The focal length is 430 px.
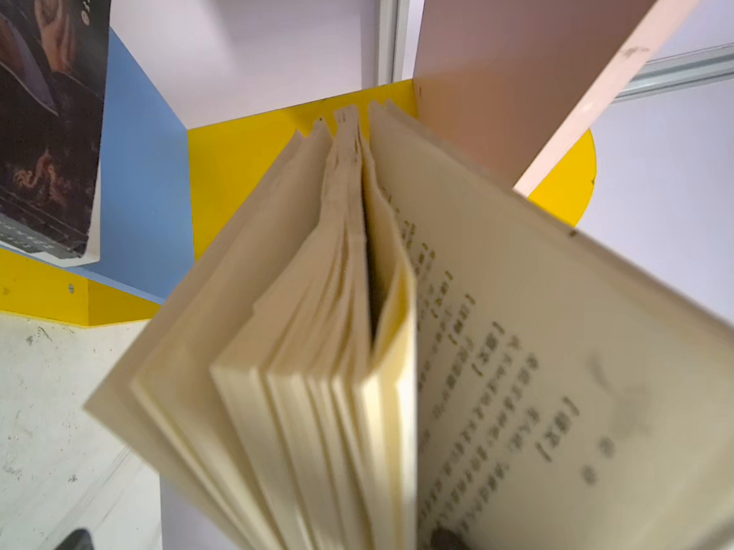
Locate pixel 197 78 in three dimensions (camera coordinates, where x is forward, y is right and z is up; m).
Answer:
(0.544, -0.222, 0.239)

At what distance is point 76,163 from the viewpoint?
155 millimetres

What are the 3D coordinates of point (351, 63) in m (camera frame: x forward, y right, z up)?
(0.581, -0.028, 0.251)

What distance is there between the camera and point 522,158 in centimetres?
22.4

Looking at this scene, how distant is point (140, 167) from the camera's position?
34.5 centimetres

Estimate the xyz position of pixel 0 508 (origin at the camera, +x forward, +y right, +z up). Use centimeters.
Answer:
(28.9, -30.4, -18.3)

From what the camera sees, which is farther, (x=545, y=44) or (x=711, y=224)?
(x=711, y=224)

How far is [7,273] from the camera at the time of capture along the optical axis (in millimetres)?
326

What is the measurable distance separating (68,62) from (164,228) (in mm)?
241

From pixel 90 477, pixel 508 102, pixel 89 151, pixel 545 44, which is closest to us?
pixel 89 151

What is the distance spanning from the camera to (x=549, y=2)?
0.604ft

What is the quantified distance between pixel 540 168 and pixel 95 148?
197 millimetres

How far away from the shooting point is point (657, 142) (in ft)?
2.378

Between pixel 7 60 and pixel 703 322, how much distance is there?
0.183 metres

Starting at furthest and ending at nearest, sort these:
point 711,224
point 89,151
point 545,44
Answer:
point 711,224
point 545,44
point 89,151

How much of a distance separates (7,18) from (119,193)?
7.78 inches

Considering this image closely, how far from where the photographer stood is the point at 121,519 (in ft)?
1.488

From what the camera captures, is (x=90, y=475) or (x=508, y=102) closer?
(x=508, y=102)

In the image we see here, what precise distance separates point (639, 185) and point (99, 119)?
72.2 cm

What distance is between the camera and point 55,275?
388 mm

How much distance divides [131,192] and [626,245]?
25.66 inches

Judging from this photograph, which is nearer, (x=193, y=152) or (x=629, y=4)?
(x=629, y=4)

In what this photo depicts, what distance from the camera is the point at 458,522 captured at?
0.086 m
